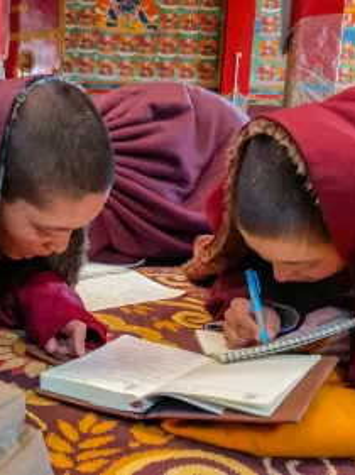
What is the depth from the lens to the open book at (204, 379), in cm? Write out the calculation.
Edge pixels: (42, 372), (310, 401)
Real size across the view ≈ 36.2 cm
Size in pixels = √((310 - 42)² + (401 - 372)²) = 270 px
Focal length ≈ 670 px
Depth = focal length × real size / size in pixels = 670 × 36.2 / 270 = 89.8 cm
